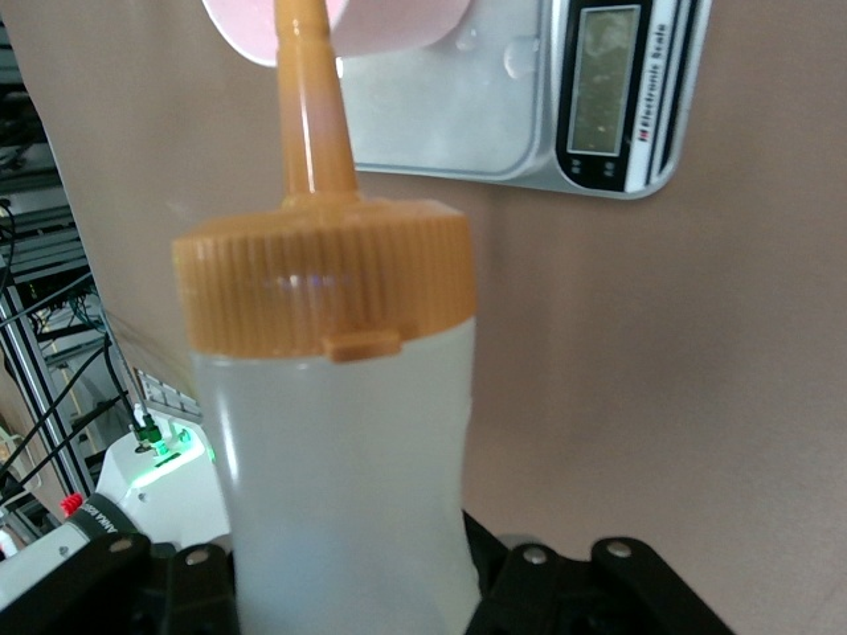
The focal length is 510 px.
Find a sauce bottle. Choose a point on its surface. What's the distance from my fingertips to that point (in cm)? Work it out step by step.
Where the fingertips would meet: at (393, 506), depth ≈ 16.4 cm
Sauce bottle: at (339, 437), depth ≈ 7.9 cm
Forward = object depth − fingertip depth = 7.9 − 16.4 = -8.5 cm
Right of the fingertips ≈ -0.3 cm
Down from the fingertips ≈ -4.2 cm
Distance = √(forward² + right² + down²) = √((-8.5)² + (-0.3)² + (-4.2)²) = 9.5 cm
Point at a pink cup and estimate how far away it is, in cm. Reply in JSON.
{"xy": [399, 24], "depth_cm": 17.8}
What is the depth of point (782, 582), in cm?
26.0
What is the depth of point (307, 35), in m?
0.093
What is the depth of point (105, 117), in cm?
47.5
